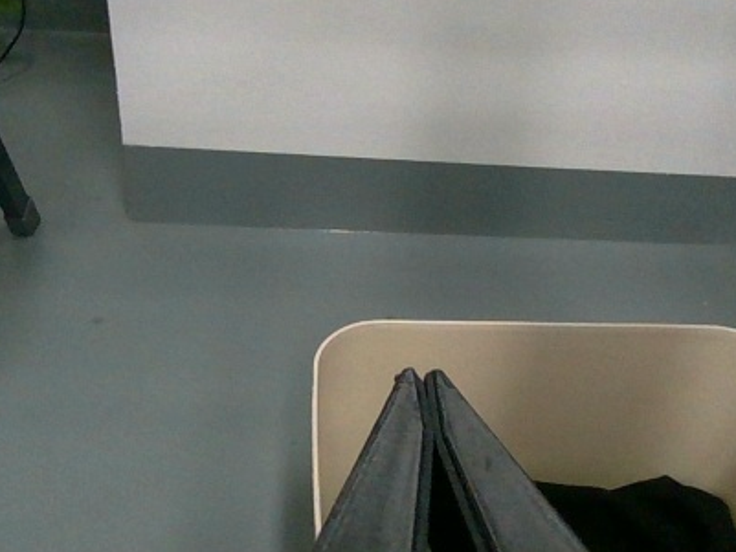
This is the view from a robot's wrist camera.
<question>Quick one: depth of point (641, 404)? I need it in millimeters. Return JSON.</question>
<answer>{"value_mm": 588}</answer>
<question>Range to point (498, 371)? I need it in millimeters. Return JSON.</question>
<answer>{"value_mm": 552}</answer>
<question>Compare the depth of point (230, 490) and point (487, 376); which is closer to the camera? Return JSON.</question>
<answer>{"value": "point (487, 376)"}</answer>
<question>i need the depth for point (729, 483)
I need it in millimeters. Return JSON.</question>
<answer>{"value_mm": 591}</answer>
